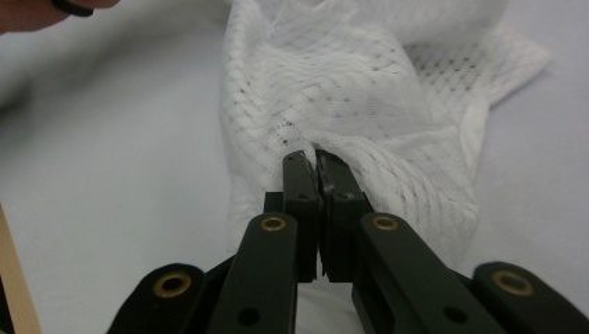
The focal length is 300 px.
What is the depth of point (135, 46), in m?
0.248
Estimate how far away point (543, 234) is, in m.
0.116
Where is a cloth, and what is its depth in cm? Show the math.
Position in the image: (368, 80)
Edge pixels: (222, 120), (483, 133)
Apparent span = √((483 − 222)² + (133 − 120)²) = 261 px
True span ≈ 12.5 cm
Depth = focal length × true span / apparent span = 300 × 12.5 / 261 = 14.4 cm
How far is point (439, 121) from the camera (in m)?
0.153
